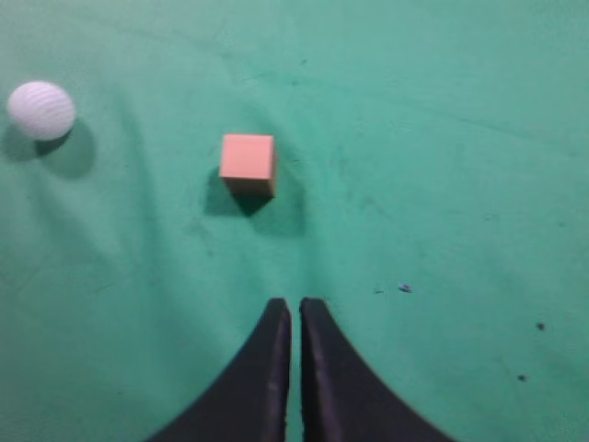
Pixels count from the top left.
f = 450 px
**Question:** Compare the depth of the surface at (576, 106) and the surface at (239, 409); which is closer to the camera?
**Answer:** The surface at (239, 409).

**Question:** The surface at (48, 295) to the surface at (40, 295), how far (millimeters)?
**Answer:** About 6mm.

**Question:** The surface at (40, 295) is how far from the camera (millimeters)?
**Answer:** About 294mm.

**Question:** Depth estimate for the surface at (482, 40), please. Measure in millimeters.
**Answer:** About 315mm.

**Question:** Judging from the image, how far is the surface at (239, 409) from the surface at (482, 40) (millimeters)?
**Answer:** About 317mm.

